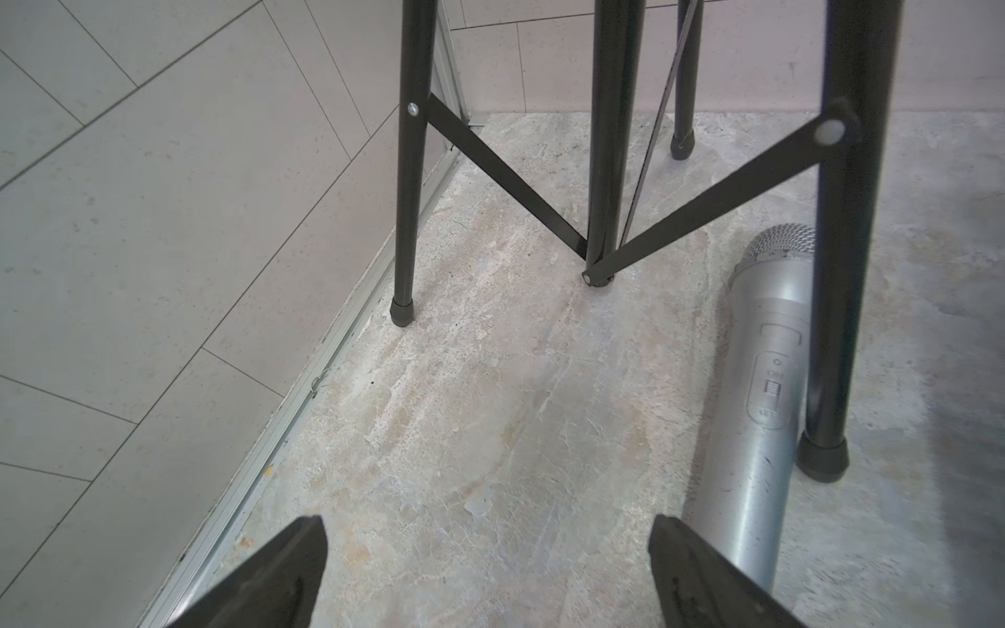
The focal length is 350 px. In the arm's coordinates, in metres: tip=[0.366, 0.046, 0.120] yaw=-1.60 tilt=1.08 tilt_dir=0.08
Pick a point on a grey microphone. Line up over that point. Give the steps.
Grey microphone: at (762, 381)
Where the gripper would land: (533, 553)
Offset right in the picture ≈ 0.121 m
Offset up in the picture ≈ 0.064 m
Picture right, in the arm's axes = (cos(yaw), sin(yaw)) = (cos(-1.60), sin(-1.60)) = (-0.029, -1.000)
Picture up, in the arm's axes = (-sin(yaw), cos(yaw)) = (1.000, -0.029)
Move = offset right × picture right + offset up × picture up = 0.121 × (-0.029, -1.000) + 0.064 × (1.000, -0.029) = (0.060, -0.123) m
New position = tip + move = (0.366, 0.046) + (0.060, -0.123) = (0.426, -0.077) m
Length of the move = √(0.060² + (-0.123)²) = 0.137 m
Already lined up (within 0.02 m)? 0.137 ≥ 0.02, so no
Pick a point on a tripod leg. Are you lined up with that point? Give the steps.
Tripod leg: at (831, 327)
Where the gripper would land: (533, 553)
Offset right in the picture ≈ 0.121 m
Offset up in the picture ≈ 0.059 m
Picture right, in the arm's axes = (cos(yaw), sin(yaw)) = (cos(-1.60), sin(-1.60)) = (-0.029, -1.000)
Picture up, in the arm's axes = (-sin(yaw), cos(yaw)) = (1.000, -0.029)
Move = offset right × picture right + offset up × picture up = 0.121 × (-0.029, -1.000) + 0.059 × (1.000, -0.029) = (0.055, -0.123) m
New position = tip + move = (0.366, 0.046) + (0.055, -0.123) = (0.421, -0.077) m
Length of the move = √(0.055² + (-0.123)²) = 0.135 m
Lined up (within 0.02 m)? 0.135 ≥ 0.02, so no
